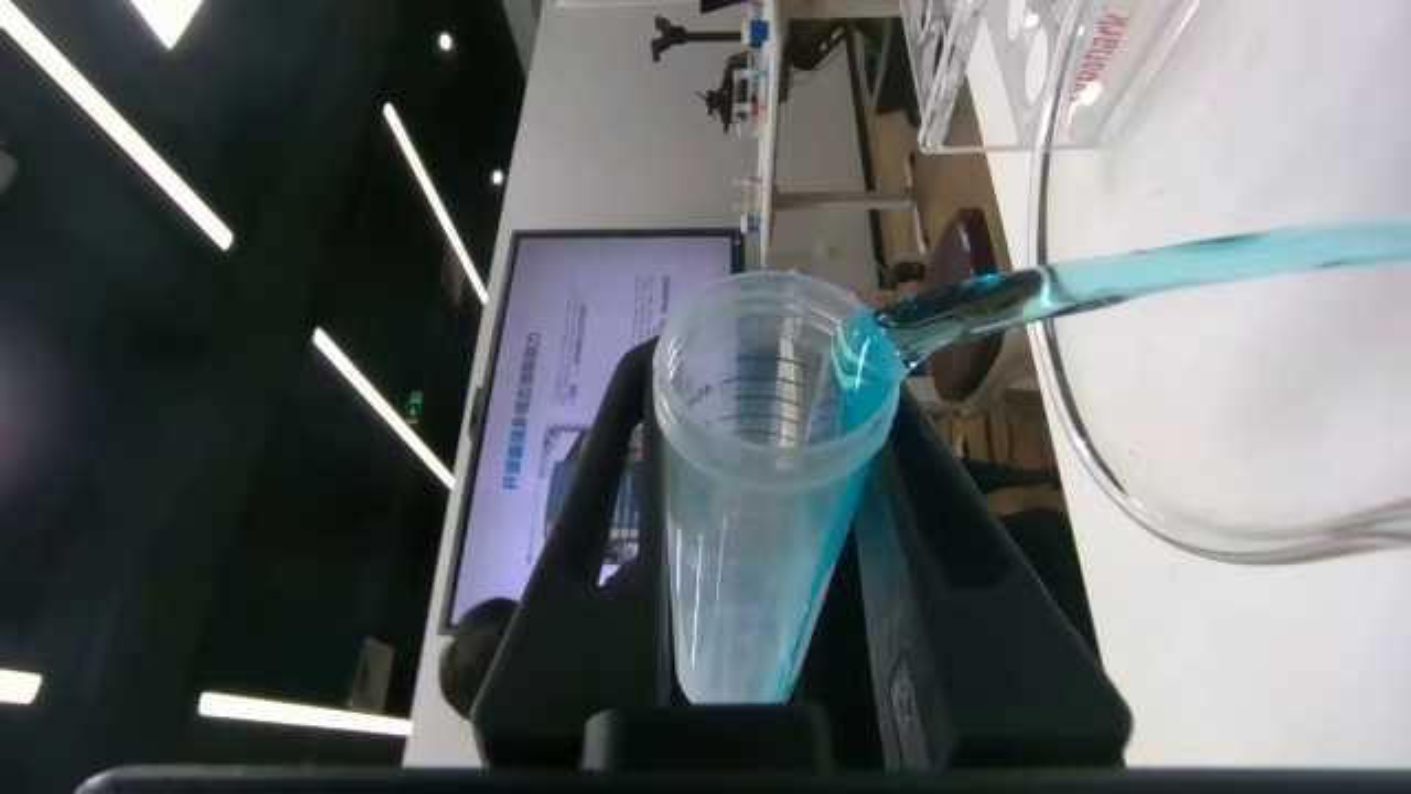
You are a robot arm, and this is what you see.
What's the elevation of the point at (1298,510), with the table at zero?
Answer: 0.0 cm
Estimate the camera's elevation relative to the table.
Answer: 15.3 cm
